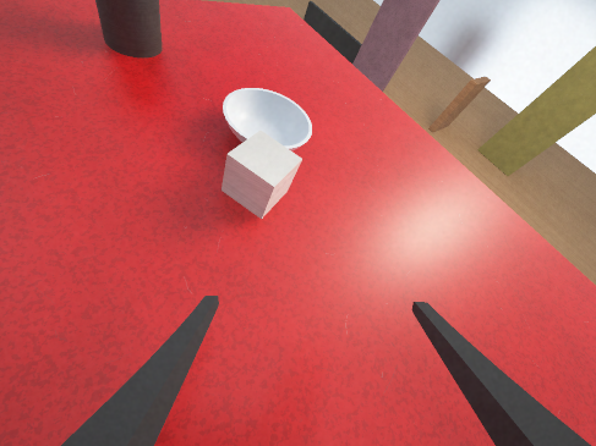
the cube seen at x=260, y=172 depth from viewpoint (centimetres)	17.6
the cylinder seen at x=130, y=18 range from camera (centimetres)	23.0
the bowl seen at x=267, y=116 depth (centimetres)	26.3
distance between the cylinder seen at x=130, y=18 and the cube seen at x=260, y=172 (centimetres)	19.5
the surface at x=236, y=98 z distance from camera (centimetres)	24.0
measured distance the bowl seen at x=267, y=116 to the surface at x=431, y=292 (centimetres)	21.5
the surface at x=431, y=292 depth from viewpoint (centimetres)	21.9
